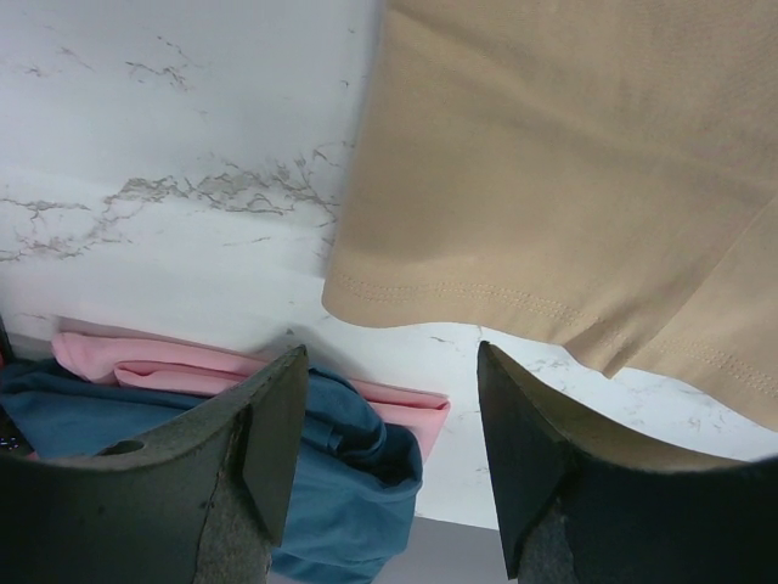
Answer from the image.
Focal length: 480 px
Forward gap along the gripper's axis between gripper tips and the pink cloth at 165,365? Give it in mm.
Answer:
~48mm
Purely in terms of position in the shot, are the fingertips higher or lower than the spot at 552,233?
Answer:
lower
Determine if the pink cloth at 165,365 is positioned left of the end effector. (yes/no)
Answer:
yes
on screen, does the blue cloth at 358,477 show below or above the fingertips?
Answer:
below
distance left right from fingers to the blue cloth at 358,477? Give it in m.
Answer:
left: 0.017m
